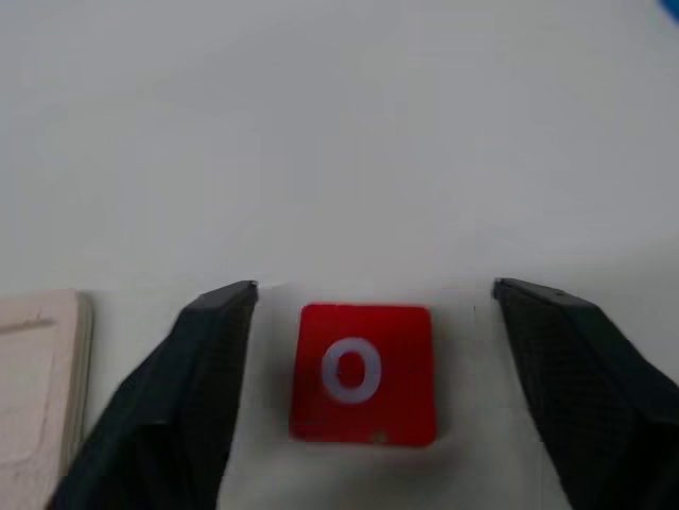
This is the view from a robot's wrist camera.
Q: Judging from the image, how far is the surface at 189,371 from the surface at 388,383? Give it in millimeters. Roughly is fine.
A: Between the surface at 189,371 and the surface at 388,383, the distance is 45 millimetres.
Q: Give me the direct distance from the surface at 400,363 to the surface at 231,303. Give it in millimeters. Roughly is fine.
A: Taking depth into account, the surface at 400,363 and the surface at 231,303 are 40 millimetres apart.
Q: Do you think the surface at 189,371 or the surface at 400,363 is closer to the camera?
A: Of the surface at 189,371 and the surface at 400,363, the shallower in depth is the surface at 189,371.
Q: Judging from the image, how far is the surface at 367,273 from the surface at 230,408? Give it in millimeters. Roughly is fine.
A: The segment joining the surface at 367,273 and the surface at 230,408 has a length of 52 millimetres.
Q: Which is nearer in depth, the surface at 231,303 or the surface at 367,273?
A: Measured from the camera, the closer of the surface at 231,303 and the surface at 367,273 is the surface at 231,303.
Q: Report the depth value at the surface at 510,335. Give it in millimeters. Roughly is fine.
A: The surface at 510,335 appears at a camera distance of 90 millimetres.
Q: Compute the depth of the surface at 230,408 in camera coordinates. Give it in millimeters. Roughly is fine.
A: The range from the camera to the surface at 230,408 is 77 millimetres.
